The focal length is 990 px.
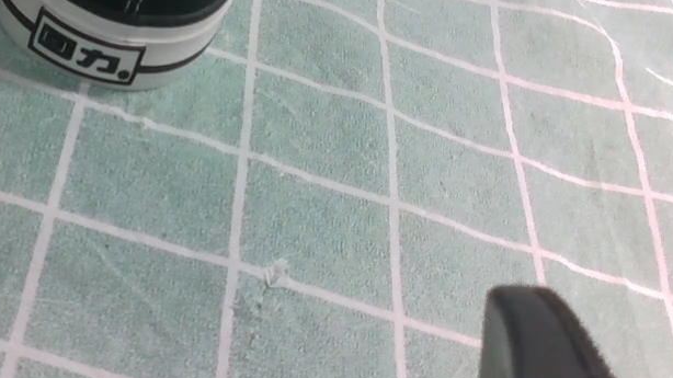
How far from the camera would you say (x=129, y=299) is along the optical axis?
0.248 metres

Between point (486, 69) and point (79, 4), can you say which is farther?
point (486, 69)

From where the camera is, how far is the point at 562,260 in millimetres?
332

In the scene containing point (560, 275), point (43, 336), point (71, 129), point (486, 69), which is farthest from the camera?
point (486, 69)

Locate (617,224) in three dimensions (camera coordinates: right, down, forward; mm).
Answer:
(96, 12, 357)

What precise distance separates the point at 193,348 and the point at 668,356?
0.156 meters

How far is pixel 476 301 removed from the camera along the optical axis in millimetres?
303

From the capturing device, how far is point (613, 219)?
14.07 inches

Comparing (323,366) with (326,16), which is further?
(326,16)

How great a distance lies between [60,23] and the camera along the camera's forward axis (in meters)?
0.266

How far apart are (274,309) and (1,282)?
7.2 cm

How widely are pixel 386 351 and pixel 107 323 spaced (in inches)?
3.08

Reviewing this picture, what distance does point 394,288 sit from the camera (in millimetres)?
292

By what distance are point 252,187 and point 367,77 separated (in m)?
0.078

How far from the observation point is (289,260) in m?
0.280

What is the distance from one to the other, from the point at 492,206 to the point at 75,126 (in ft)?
0.460

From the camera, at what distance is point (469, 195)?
0.332m

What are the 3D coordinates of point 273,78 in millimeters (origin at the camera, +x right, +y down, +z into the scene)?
(-21, -36, 324)

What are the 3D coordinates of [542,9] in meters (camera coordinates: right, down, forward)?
(0.086, -0.076, 0.428)

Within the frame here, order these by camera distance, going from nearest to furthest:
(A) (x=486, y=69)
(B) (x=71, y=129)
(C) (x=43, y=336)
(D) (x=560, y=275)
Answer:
(C) (x=43, y=336) → (B) (x=71, y=129) → (D) (x=560, y=275) → (A) (x=486, y=69)

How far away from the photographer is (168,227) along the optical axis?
0.267 metres

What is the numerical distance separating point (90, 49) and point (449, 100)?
0.141m

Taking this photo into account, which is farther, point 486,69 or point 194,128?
point 486,69
